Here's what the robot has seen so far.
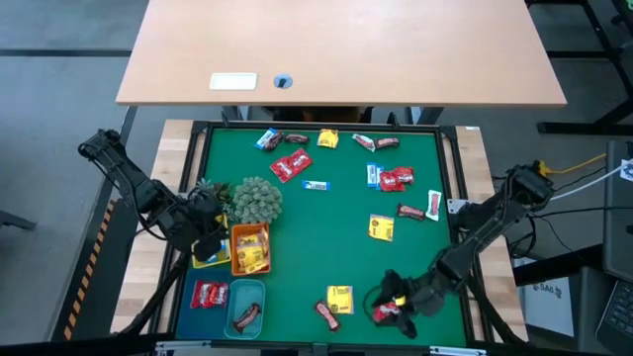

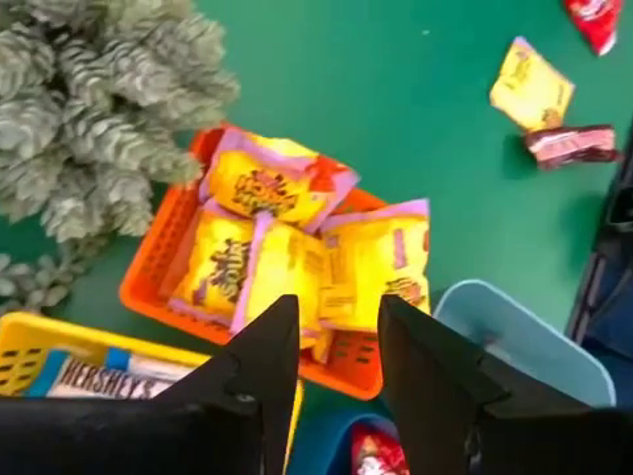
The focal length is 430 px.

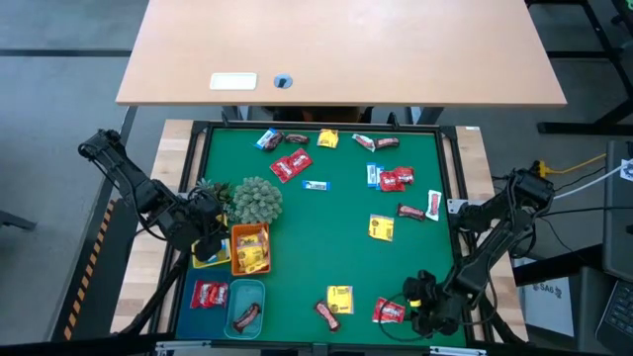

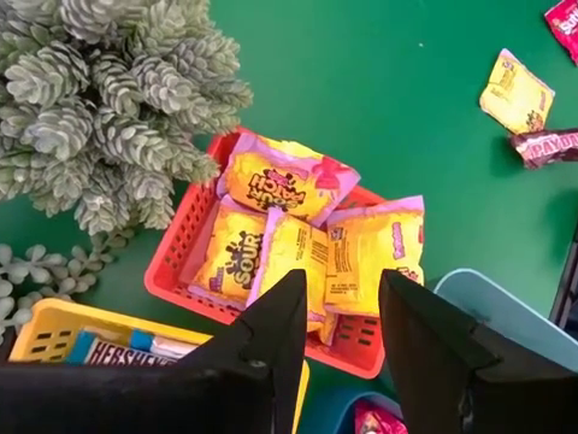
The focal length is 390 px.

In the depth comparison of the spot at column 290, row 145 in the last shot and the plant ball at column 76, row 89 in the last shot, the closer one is the plant ball at column 76, row 89 in the last shot.
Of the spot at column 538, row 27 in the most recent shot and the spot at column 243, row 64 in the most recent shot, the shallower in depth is the spot at column 243, row 64 in the most recent shot.
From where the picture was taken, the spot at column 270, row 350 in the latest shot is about 63 millimeters away.
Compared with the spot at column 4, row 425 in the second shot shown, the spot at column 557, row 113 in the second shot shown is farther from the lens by 378 millimeters.
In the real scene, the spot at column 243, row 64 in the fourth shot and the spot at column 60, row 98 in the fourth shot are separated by 188 millimeters, point to point.
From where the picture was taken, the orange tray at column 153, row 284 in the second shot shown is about 240 millimeters away.
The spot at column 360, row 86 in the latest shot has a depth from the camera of 346 millimeters.
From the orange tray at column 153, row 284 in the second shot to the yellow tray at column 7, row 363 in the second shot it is 80 millimeters.
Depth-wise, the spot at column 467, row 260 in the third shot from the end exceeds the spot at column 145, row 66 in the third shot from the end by 202 millimeters.
